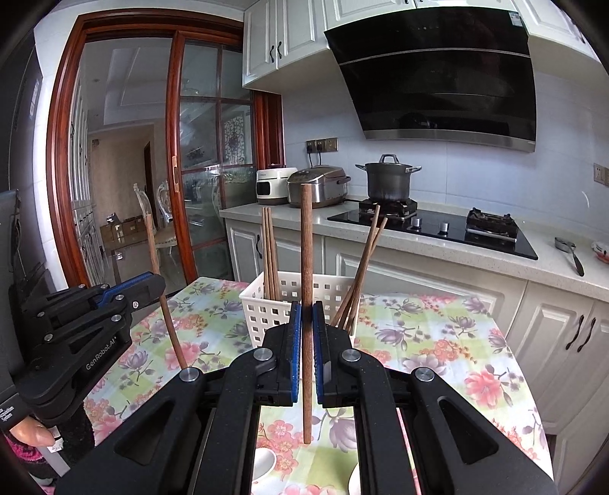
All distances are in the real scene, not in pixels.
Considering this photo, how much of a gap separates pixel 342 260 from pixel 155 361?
699mm

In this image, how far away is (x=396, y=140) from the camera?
1099 millimetres

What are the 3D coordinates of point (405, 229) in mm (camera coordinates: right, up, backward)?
(332, 75, -739)

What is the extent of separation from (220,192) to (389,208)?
1.141m

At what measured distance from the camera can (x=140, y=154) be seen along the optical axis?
4.109m

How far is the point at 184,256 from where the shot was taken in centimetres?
133.9

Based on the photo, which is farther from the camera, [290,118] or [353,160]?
[290,118]

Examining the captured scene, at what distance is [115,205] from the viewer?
3.954m

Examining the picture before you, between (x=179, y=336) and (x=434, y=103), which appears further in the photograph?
(x=434, y=103)

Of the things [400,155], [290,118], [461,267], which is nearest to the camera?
[461,267]

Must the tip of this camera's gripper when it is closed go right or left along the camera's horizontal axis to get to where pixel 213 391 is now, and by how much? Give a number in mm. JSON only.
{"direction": "left", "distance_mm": 32}

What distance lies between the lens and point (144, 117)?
323.4 cm

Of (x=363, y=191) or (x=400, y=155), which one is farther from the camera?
(x=363, y=191)

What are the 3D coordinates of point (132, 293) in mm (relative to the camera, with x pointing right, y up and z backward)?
(-125, -30, -133)

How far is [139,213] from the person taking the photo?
4.621m

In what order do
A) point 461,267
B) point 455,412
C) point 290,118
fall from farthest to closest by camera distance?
point 290,118 > point 461,267 > point 455,412

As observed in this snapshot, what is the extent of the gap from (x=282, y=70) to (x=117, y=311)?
1427 millimetres

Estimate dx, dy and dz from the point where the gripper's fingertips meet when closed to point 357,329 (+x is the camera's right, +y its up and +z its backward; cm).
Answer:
(9.9, -11.6, -30.3)

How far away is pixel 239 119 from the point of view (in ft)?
4.830

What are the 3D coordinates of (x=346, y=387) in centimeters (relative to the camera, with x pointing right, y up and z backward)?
(1.3, -4.3, -6.5)

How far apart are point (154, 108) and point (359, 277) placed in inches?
203.66

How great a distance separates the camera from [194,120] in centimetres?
122.0

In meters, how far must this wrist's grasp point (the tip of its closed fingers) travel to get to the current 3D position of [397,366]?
0.291

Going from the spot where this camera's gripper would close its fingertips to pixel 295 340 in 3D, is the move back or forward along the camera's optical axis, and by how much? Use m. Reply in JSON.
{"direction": "back", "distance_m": 0.038}

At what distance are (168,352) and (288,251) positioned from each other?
750mm

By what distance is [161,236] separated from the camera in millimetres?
2352

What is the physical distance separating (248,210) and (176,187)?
1.565 ft
